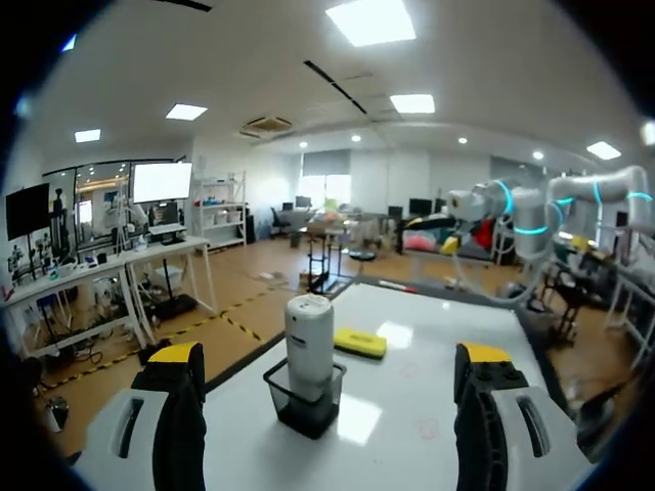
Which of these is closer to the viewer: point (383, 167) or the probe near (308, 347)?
probe near (308, 347)

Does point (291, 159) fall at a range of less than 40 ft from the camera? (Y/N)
Y.

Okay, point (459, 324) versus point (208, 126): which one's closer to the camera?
point (459, 324)

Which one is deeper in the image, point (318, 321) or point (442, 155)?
point (442, 155)

